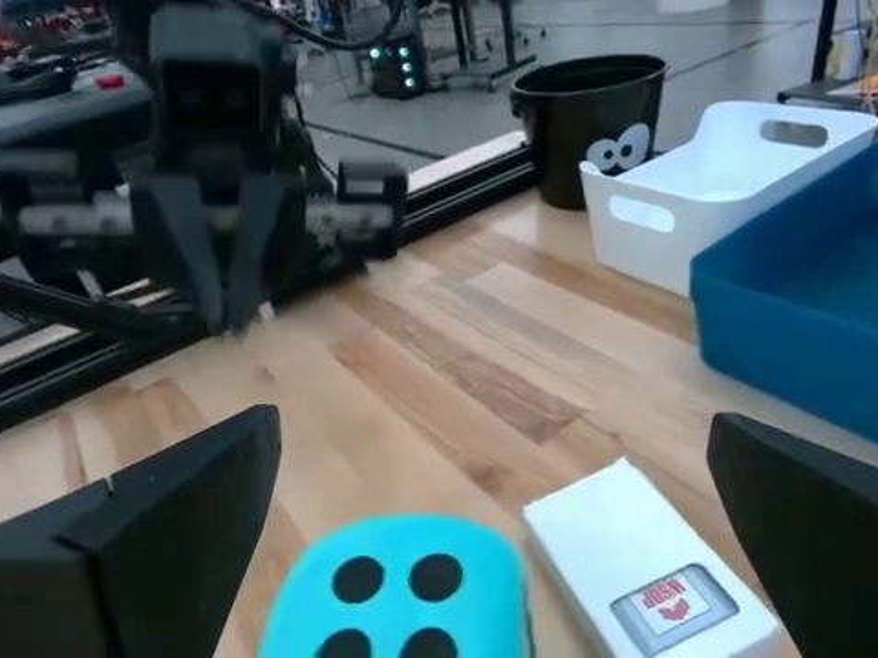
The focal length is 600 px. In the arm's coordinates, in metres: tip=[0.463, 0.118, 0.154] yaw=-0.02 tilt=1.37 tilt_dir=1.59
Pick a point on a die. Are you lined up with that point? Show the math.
Die: pixel (406, 585)
Where the gripper would land if it went straight down: below the image
Error right in the image ≈ -0.040 m
Error up in the image ≈ 0.031 m
Image right, in the arm's axes = (cos(yaw), sin(yaw)) = (cos(-0.02), sin(-0.02)) = (1.000, -0.020)
Image up, in the arm's axes = (-sin(yaw), cos(yaw)) = (0.020, 1.000)
Move = error right × image right + error up × image up = -0.040 × (1.000, -0.020) + 0.031 × (0.020, 1.000) = (-0.039, 0.032) m
Goal = tip + move = (0.463, 0.118) + (-0.039, 0.032) = (0.424, 0.150) m
Length of the move = √((-0.039)² + 0.032²) = 0.050 m
Lined up (within 0.02 m)? 0.050 ≥ 0.02, so no
